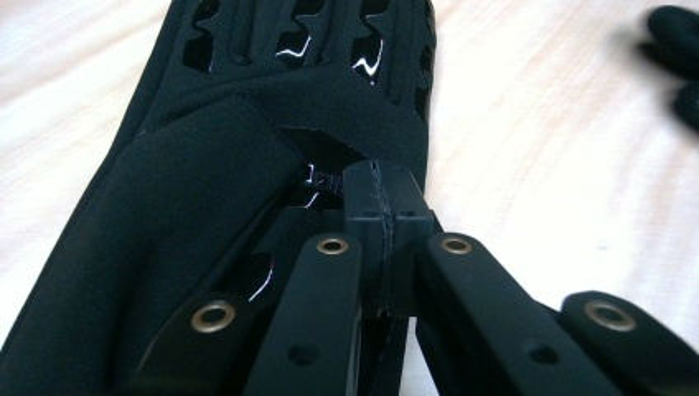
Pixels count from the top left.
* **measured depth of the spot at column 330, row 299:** 2.4 inches
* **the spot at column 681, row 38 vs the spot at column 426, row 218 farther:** The spot at column 681, row 38
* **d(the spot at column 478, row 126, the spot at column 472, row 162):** 0.6 inches
